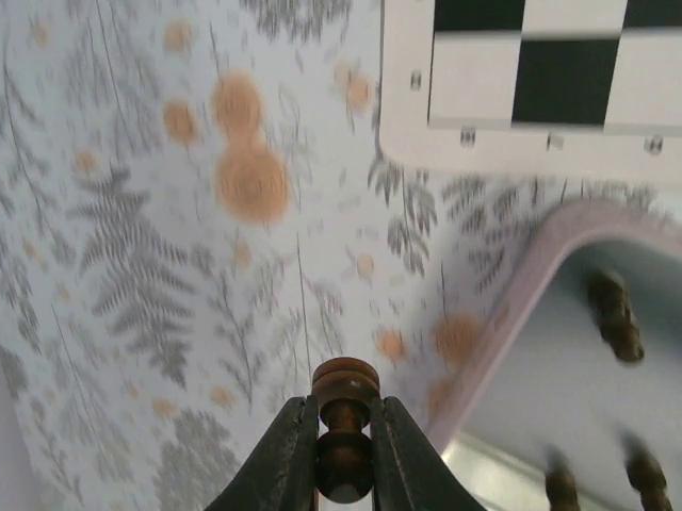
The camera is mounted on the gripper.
Between the dark brown pawn at 345,426 and the spot at pixel 297,484, the one closer to the camera is the spot at pixel 297,484.
The camera is separated from the spot at pixel 335,170 by 240 mm.
The distance from the camera to the spot at pixel 206,452 comes out to 341 mm.
The distance between the lens and the spot at pixel 355,165 is 236 mm.
From where the picture was taken, the spot at pixel 297,300 is about 273 mm away.
From the viewpoint of this photo, the spot at pixel 661,232 is 200 mm away.
The spot at pixel 6,348 has a depth from the camera of 383 mm.
